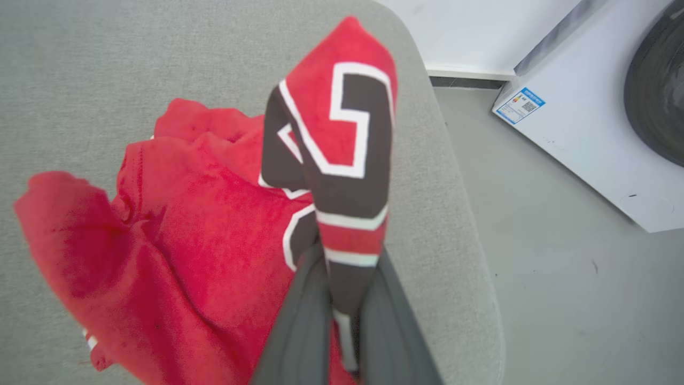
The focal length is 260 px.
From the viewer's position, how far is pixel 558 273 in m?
0.651

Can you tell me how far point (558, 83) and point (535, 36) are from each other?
0.459ft

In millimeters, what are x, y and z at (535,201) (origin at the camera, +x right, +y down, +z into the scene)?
(552, 35, 728)

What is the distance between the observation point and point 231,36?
10.40 inches

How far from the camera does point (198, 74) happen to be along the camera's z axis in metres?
0.237

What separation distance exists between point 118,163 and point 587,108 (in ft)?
2.846

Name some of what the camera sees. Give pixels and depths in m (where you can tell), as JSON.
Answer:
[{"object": "garment", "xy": [214, 229]}, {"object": "washing machine", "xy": [588, 132], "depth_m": 0.636}]

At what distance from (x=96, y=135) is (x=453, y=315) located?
0.318 m

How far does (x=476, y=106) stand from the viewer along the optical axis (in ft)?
2.766

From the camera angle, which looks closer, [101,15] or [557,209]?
[101,15]

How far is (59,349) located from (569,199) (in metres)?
1.061

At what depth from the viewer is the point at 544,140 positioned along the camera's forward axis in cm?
73.0

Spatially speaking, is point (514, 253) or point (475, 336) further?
point (514, 253)

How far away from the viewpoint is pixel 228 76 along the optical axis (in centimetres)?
24.2

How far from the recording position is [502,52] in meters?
0.674

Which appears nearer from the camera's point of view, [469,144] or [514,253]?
[514,253]

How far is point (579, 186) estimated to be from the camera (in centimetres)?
79.6

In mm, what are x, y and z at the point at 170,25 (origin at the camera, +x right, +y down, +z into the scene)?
(-172, -165, 255)
